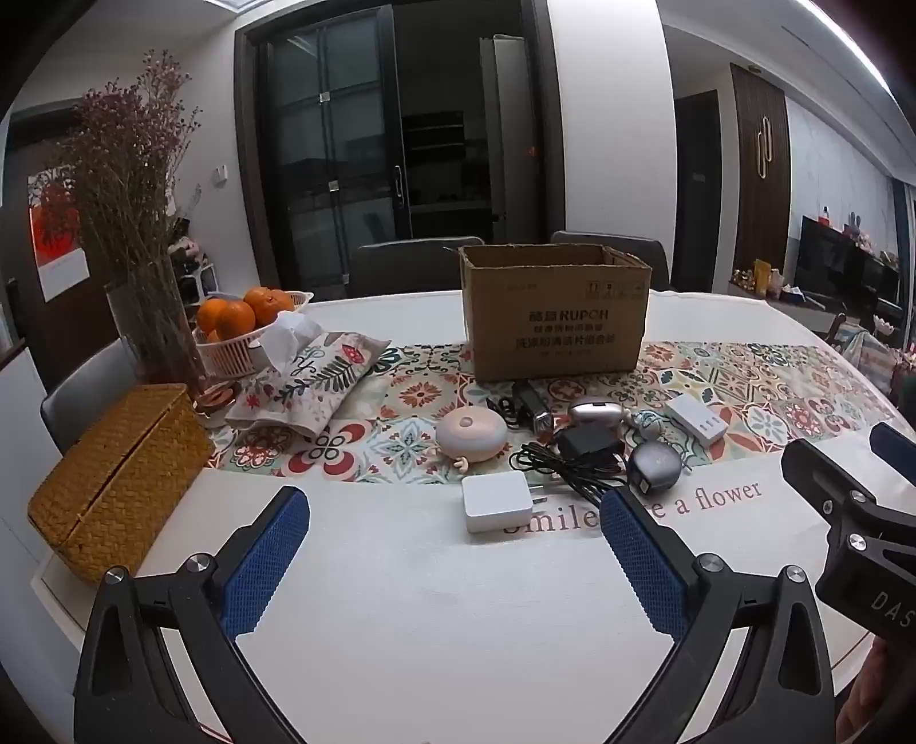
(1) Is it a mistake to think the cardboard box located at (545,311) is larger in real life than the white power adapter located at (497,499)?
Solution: no
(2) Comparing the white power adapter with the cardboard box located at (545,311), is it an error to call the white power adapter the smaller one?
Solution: no
